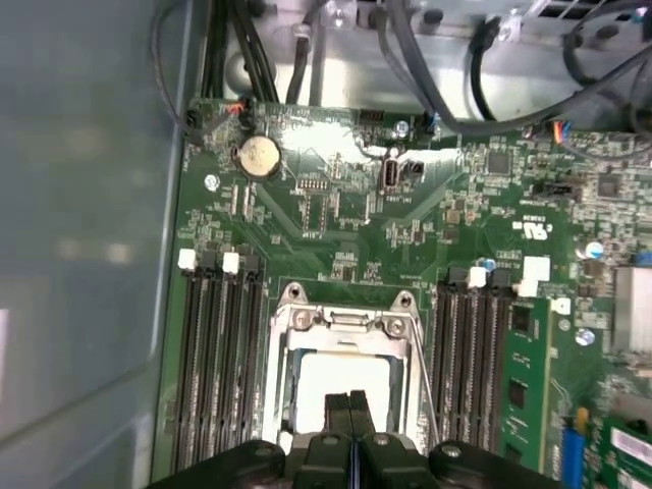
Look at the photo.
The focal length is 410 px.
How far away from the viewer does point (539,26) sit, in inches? 8.8 in
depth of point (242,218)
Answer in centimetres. 20.5 cm
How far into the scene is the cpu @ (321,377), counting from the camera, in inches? 7.6 in
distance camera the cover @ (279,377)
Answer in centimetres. 19.8 cm
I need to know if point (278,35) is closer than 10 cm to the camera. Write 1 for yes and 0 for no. 0
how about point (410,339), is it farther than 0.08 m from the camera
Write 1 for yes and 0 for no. 1
